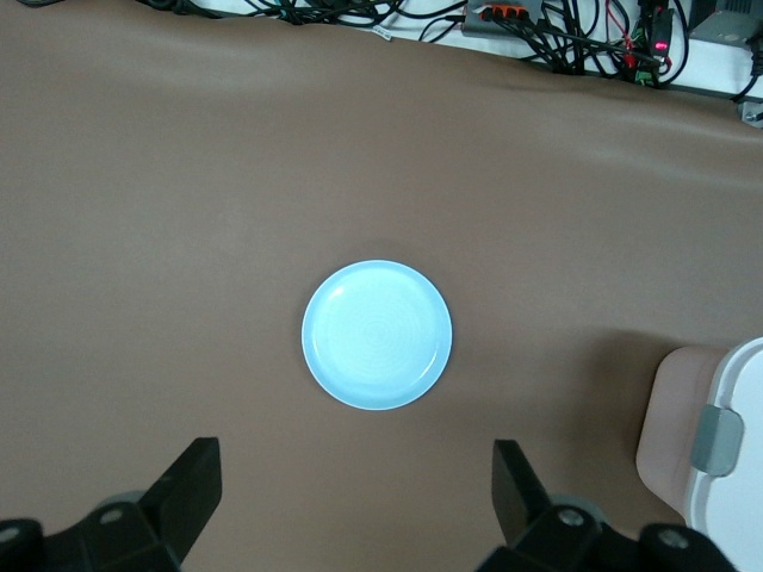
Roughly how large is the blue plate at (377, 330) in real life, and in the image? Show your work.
Physical size ~ 18.6 cm
Edge pixels: (376, 260), (376, 409)
Size in the image = 409 - 260 = 149 px
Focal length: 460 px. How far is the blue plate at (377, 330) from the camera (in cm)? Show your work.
Distance from the camera = focal length * physical size / size in the image = 460 * 18.6 / 149 = 57.4 cm
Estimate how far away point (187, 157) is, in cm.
58.6
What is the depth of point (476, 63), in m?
0.606
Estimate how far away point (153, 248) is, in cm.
58.1
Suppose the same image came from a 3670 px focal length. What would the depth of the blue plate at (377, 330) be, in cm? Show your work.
Distance from the camera = focal length * physical size / size in the image = 3670 * 18.6 / 149 = 458.1 cm
